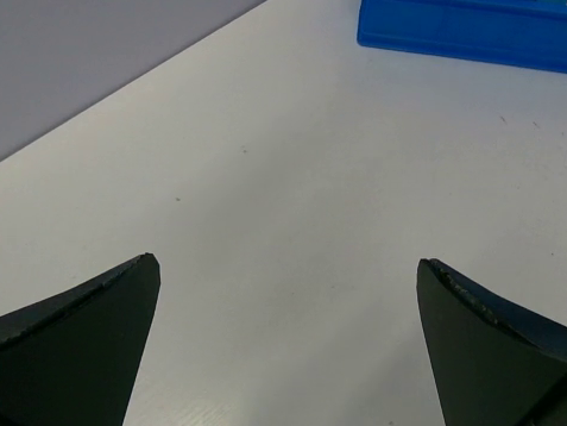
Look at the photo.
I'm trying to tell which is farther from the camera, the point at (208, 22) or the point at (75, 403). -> The point at (208, 22).
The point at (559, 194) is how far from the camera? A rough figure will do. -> 0.45 meters.
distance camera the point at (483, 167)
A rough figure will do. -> 0.46 meters.
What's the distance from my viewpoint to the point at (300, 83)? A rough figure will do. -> 0.50 meters.
